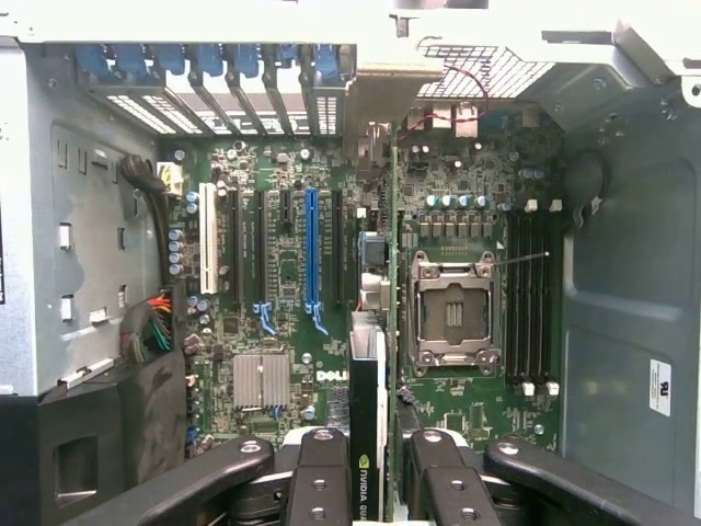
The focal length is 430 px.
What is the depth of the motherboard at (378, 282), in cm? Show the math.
Physical span ≈ 30.5 cm
Endpoints: (186, 285), (558, 280)
Apparent span = √((558 - 186)² + (285 - 280)²) = 372 px
Distance = focal length × physical span / apparent span = 430 × 30.5 / 372 = 35.3 cm
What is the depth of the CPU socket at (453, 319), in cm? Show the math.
Physical span ≈ 8.4 cm
Endpoints: (453, 263), (453, 366)
Apparent span = 366 - 263 = 103 px
Distance = focal length × physical span / apparent span = 430 × 8.4 / 103 = 35.1 cm
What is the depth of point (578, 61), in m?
0.217
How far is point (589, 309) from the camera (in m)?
0.324
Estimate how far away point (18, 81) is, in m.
0.198
